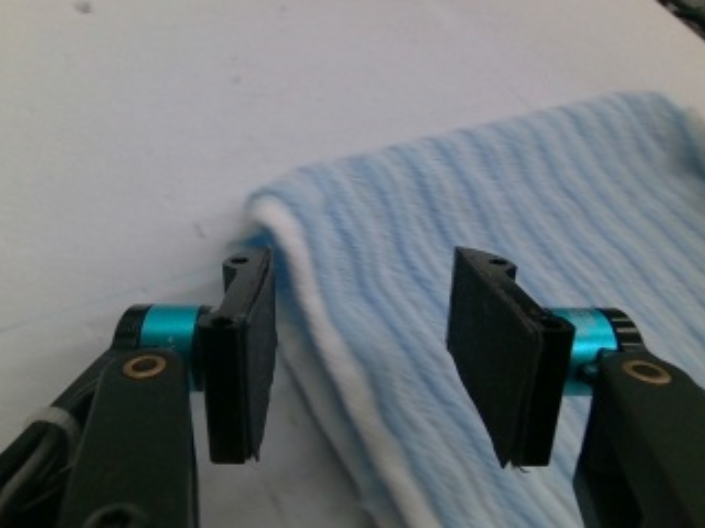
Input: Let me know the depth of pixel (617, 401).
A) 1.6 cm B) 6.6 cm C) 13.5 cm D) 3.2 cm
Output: B
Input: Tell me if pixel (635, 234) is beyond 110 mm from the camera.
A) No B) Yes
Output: B
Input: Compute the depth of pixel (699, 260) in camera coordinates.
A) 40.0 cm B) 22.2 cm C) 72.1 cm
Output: B
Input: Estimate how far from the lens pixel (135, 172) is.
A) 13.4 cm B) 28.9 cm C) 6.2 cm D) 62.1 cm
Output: A
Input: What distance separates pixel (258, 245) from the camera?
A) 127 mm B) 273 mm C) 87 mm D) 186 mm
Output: A
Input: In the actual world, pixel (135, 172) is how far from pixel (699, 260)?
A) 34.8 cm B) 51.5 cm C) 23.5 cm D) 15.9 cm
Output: C
